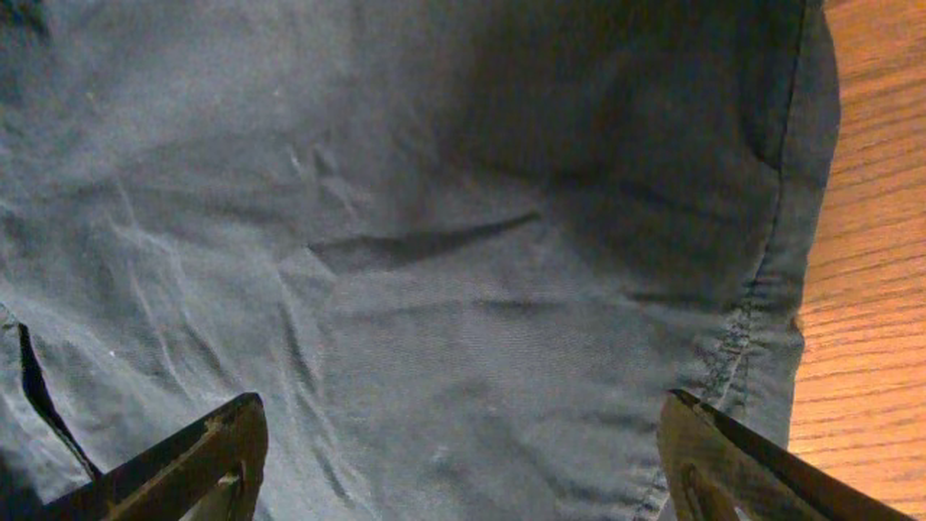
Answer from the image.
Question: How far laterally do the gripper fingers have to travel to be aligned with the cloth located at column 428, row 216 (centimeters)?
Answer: left by 1.0

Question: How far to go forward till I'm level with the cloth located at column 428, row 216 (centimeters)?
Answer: 6.8

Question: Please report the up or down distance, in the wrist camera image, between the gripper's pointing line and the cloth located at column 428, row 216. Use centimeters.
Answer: up by 2.2

